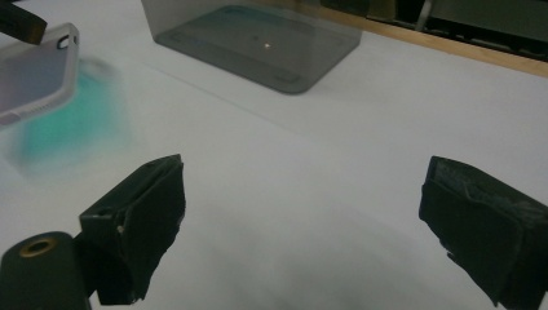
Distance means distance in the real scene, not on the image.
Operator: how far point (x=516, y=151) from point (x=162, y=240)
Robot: A string stretched from point (x=516, y=151) to point (x=162, y=240) would measure 268 mm.
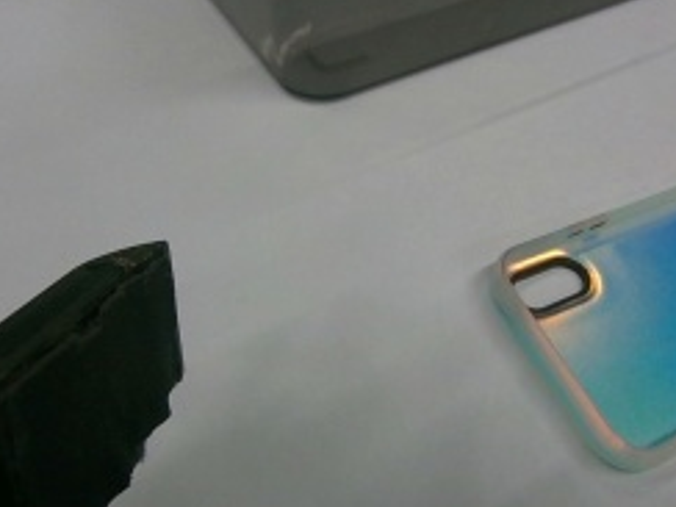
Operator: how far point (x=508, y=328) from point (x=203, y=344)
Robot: A string stretched from point (x=508, y=328) to point (x=203, y=344) would measure 92 mm.
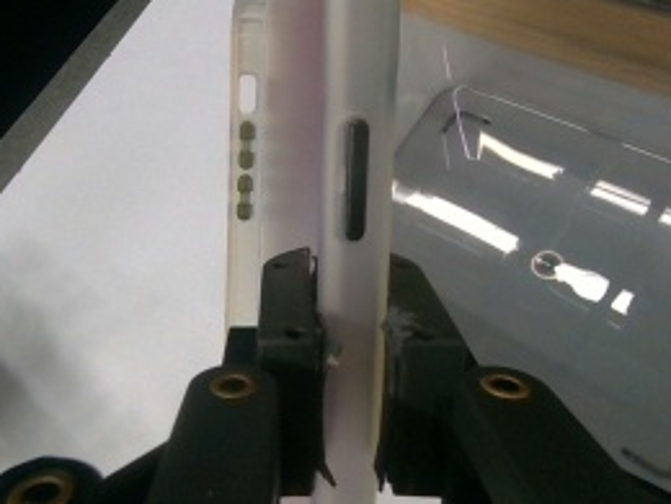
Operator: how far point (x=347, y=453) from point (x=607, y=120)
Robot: A string stretched from point (x=347, y=453) to point (x=607, y=120) would measure 305 mm.
